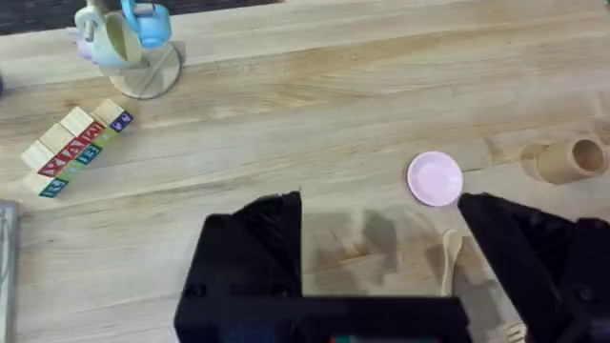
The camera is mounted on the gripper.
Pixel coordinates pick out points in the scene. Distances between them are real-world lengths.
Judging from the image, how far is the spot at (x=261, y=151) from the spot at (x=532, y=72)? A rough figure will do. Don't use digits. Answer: forty-five centimetres
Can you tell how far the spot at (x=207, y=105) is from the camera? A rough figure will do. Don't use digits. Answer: fifty-one centimetres
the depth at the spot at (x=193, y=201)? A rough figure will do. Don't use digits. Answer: forty-seven centimetres
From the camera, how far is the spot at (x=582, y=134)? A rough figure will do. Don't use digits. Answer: fifty-three centimetres
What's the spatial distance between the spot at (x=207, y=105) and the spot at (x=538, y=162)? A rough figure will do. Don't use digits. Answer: forty-nine centimetres
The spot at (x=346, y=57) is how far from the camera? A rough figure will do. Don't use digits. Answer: fifty-four centimetres
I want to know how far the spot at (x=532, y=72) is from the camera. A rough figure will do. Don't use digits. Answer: fifty-five centimetres
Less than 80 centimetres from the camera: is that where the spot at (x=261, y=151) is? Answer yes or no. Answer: yes
